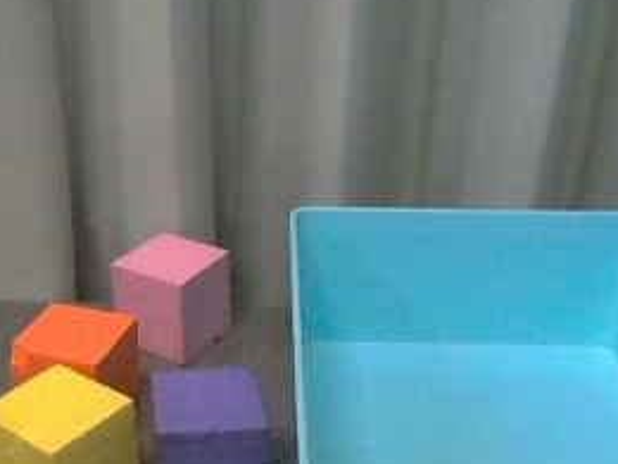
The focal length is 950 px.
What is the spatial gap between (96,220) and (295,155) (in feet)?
0.534

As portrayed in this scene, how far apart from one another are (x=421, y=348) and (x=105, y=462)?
0.270m

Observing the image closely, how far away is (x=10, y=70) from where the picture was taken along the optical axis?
654 millimetres

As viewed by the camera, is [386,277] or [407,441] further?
[386,277]

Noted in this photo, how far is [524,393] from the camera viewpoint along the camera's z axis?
2.062ft

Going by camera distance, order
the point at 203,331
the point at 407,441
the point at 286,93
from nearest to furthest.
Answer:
the point at 407,441 → the point at 203,331 → the point at 286,93

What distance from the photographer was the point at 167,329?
0.649 meters

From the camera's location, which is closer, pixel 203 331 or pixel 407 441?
pixel 407 441

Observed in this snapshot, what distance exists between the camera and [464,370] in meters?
0.655

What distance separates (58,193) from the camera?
2.329 ft

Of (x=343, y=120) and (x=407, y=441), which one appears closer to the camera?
(x=407, y=441)

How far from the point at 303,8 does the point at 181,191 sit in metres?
0.154

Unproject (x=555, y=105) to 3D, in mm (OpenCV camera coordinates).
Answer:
(169, -85, 686)

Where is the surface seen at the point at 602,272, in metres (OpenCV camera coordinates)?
(0.200, 0.029, 0.669)

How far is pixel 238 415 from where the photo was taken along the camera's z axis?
0.487 m

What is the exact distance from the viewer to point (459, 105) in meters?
0.730

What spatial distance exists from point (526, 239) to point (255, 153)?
214mm

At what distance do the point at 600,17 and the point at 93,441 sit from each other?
0.460 metres

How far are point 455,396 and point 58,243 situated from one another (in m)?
0.321

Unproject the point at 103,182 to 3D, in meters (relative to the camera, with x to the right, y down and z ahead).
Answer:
(-0.158, -0.038, 0.722)

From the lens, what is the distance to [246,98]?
0.722 meters

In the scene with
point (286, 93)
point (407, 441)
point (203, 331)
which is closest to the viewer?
point (407, 441)

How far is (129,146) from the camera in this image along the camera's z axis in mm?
696
